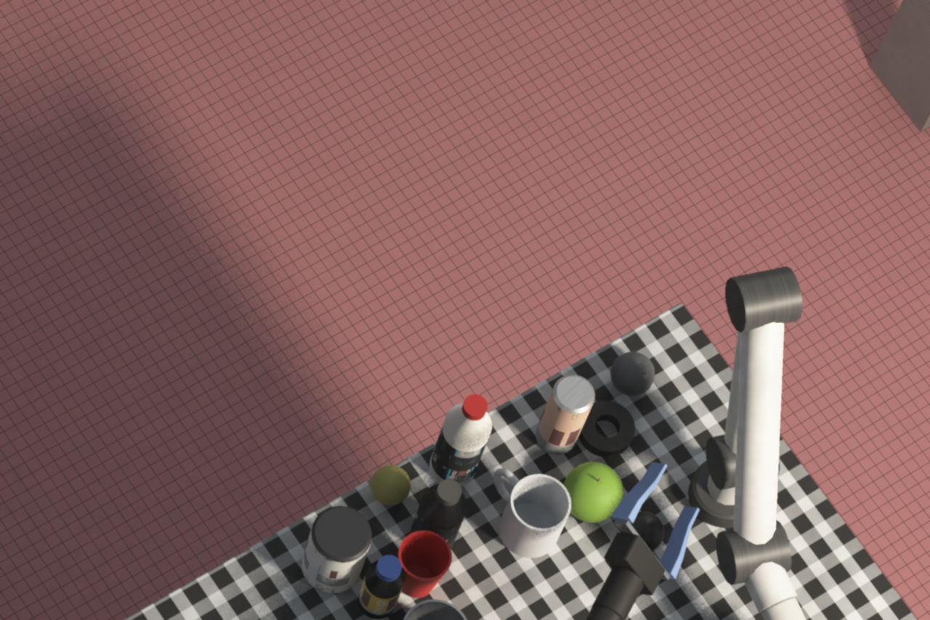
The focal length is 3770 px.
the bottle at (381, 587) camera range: 4.57 m
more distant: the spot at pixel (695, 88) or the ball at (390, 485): the spot at pixel (695, 88)
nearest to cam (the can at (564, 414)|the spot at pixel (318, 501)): the can at (564, 414)
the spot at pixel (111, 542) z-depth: 5.60 m
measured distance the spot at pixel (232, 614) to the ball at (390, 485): 0.25 m
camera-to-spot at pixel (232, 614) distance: 4.62 m
